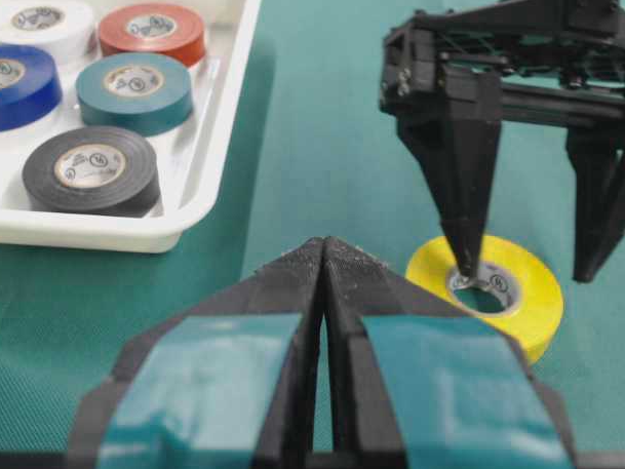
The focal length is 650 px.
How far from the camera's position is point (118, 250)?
0.35 metres

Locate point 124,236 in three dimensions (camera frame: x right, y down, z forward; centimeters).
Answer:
(-9.2, 0.1, 31.8)

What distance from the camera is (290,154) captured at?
42.3 centimetres

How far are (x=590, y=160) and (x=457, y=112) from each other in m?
0.08

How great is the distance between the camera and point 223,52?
512mm

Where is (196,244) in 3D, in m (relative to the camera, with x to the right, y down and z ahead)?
(-0.064, 0.006, 0.358)

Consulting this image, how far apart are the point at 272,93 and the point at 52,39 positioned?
0.545ft

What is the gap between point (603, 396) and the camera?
305 mm

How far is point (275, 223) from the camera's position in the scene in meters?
0.38

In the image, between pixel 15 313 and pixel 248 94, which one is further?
pixel 248 94

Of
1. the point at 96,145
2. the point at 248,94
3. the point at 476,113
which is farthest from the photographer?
the point at 248,94

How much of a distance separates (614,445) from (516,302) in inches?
2.96

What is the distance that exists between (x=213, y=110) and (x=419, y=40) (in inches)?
7.75

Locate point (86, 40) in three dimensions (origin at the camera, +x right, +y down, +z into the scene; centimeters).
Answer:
(-17.3, -14.9, 49.7)

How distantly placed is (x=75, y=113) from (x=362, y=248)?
223 millimetres

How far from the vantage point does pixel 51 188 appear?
33.5 cm

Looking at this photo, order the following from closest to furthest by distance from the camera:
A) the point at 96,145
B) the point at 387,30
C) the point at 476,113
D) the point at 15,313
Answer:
the point at 476,113 → the point at 15,313 → the point at 96,145 → the point at 387,30

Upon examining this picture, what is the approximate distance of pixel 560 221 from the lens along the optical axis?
1.288 feet

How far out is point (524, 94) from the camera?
290 millimetres

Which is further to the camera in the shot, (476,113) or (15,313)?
(15,313)

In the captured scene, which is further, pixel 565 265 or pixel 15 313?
pixel 565 265

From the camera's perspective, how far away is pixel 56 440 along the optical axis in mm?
270

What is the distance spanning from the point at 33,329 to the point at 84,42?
10.60 inches
